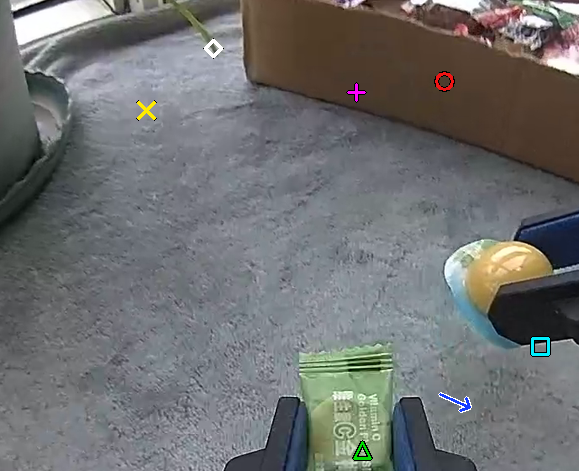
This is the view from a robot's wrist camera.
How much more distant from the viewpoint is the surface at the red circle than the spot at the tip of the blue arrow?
7.1 centimeters.
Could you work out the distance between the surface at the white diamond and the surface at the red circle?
15.9 centimeters.
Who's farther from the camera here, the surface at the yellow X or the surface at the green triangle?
The surface at the yellow X.
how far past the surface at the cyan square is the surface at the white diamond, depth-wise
14.5 centimeters.
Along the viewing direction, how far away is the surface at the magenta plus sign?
26.5 centimeters.
